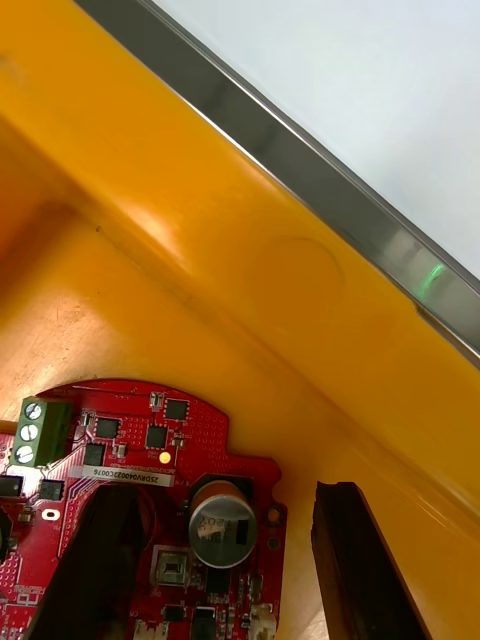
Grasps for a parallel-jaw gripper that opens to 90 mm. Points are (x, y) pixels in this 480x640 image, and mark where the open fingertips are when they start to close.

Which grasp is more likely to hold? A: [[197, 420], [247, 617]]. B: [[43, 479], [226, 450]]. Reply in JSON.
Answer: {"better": "A", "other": "slips"}

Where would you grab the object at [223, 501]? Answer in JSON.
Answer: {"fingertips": [[150, 528], [293, 499]]}

